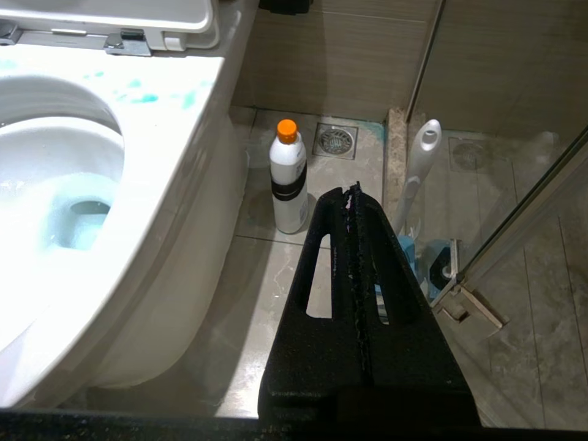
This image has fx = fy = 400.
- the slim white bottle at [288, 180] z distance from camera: 677 mm
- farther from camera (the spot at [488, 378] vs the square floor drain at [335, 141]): the square floor drain at [335, 141]
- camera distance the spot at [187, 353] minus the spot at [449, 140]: -194 mm
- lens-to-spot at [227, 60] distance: 496 mm
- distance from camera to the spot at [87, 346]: 346 mm
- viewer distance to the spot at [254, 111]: 1029 mm
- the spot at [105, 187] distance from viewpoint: 582 mm
